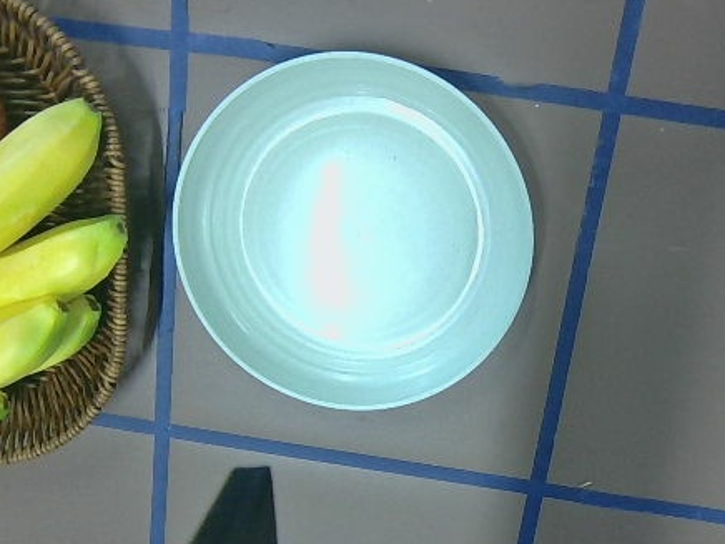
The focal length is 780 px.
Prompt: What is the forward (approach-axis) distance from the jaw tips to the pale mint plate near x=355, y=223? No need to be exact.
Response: 29 centimeters ahead.

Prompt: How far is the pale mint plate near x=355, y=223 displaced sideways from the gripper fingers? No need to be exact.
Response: 7 centimeters to the left, more or less.

